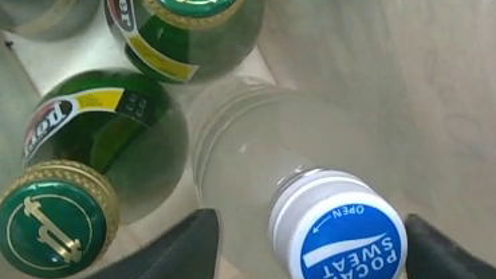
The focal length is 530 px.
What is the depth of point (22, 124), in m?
0.254
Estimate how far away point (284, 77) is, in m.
0.294
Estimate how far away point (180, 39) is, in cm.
17.1
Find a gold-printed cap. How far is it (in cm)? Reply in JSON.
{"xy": [58, 213], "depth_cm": 12.3}
